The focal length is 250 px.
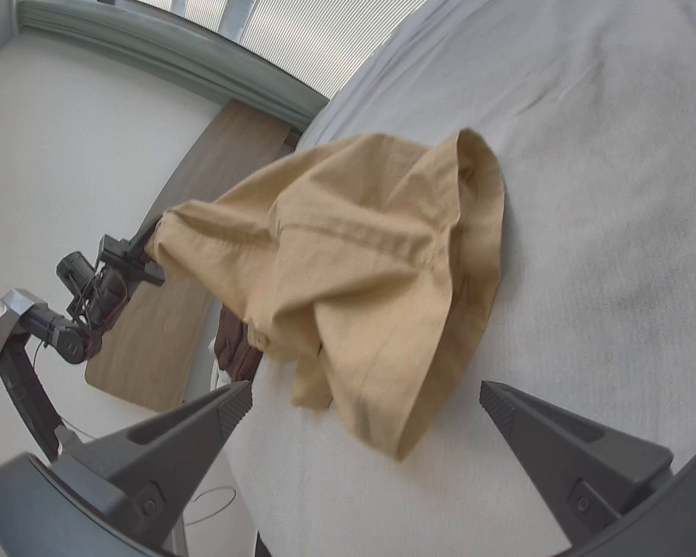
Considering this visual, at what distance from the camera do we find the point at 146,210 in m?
0.872

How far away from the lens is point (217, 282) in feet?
0.821

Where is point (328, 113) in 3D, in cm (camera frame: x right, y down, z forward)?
(-9.3, -68.7, 90.1)

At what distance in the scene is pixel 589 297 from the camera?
0.079m

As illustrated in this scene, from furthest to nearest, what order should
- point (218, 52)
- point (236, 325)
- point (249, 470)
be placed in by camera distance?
point (218, 52)
point (236, 325)
point (249, 470)

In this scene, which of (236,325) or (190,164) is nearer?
(236,325)

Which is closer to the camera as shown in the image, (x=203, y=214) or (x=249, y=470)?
(x=203, y=214)

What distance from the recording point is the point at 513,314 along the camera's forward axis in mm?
110

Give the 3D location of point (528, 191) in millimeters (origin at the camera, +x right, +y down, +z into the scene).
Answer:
(106, -50, 117)

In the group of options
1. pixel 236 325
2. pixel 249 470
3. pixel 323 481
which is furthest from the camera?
pixel 236 325

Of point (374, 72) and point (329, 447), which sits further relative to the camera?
point (374, 72)

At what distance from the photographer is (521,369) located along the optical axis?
9.8cm

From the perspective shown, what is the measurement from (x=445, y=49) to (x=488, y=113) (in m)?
0.230

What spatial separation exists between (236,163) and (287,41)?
0.670 metres

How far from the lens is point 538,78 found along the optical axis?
118 mm

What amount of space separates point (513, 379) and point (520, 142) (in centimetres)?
14.8

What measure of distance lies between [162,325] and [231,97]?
1.194m

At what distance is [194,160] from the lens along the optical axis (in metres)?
0.969

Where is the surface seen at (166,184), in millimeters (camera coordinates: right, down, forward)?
(-800, -393, 892)

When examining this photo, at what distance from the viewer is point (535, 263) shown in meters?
0.106

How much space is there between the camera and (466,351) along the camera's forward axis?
0.413 ft

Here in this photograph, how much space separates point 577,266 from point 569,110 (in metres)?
0.104

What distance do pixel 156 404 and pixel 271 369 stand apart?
0.747m
